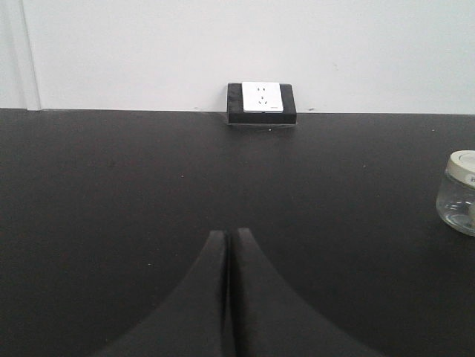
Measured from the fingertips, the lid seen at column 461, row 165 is 38.1 cm away.
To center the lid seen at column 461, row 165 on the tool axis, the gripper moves 25.8 cm right and 8.0 cm down.
